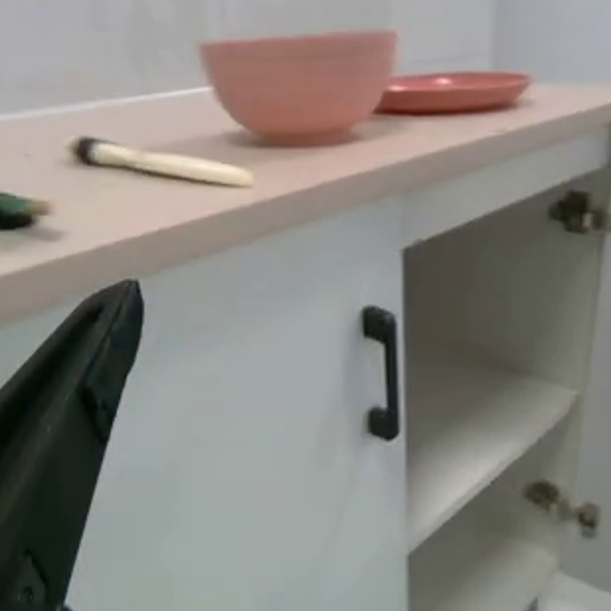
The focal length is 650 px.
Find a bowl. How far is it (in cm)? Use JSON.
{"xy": [297, 84], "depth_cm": 43.7}
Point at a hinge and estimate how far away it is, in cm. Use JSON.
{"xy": [574, 212], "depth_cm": 74.1}
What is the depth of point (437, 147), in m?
0.455
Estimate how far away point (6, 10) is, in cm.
72.5
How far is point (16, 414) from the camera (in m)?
0.093
